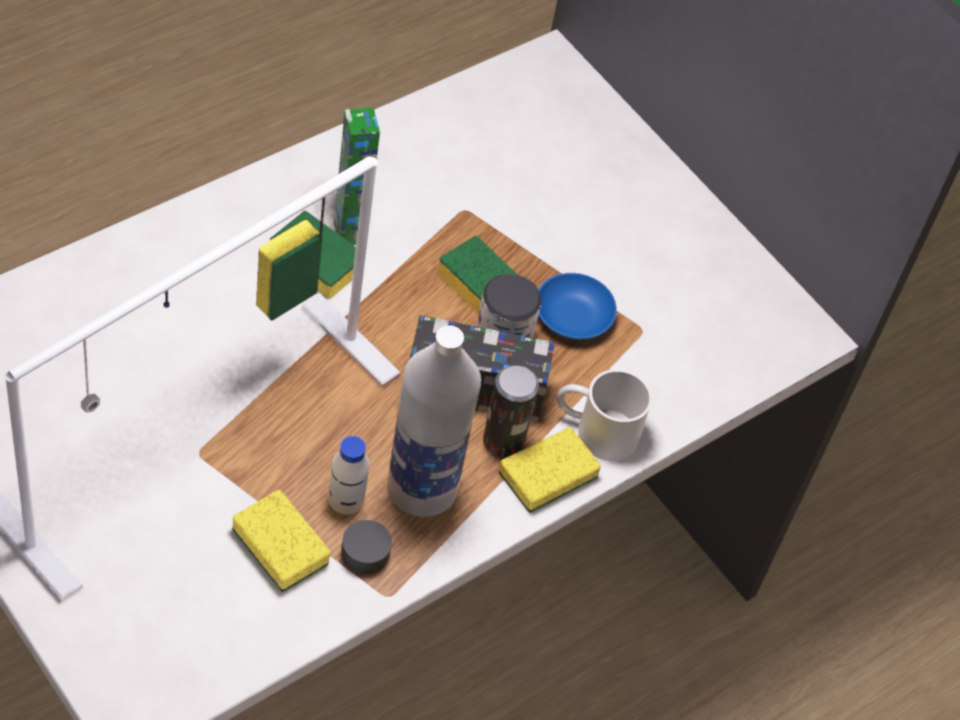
(1) the bottle seen at (349, 476) how wide
Solution: 4 centimetres
(2) Does the sponge seen at (549, 469) measure less than 3 centimetres from side to side?
Solution: nope
(3) What is the length of the sponge seen at (549, 469) at its widest or tallest, whichever is longer?
Solution: 11 centimetres
(4) Estimate the camera's range to the sponge seen at (549, 469).
Solution: 246 centimetres
(5) How wide do my fingers need to spread to hold the can seen at (510, 411)?
Solution: 5 centimetres
